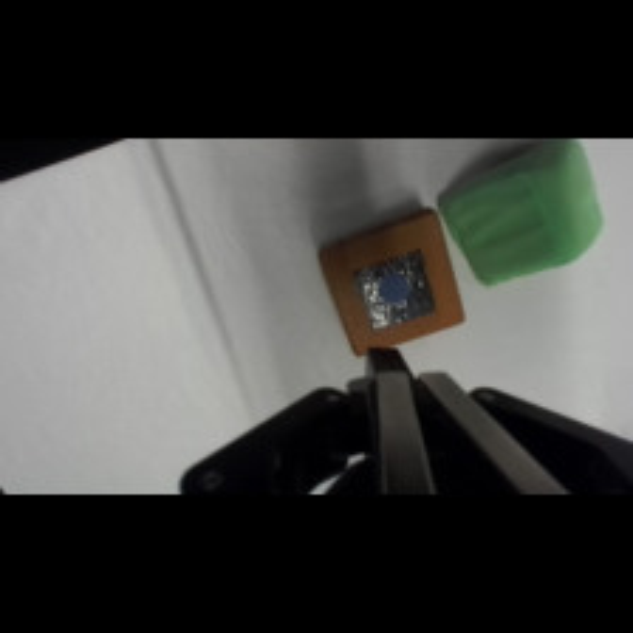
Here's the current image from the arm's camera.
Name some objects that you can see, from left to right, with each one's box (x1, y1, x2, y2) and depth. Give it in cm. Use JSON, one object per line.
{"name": "brown wooden block", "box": [319, 212, 463, 356], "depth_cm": 24.8}
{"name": "green block", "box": [441, 138, 602, 285], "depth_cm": 22.9}

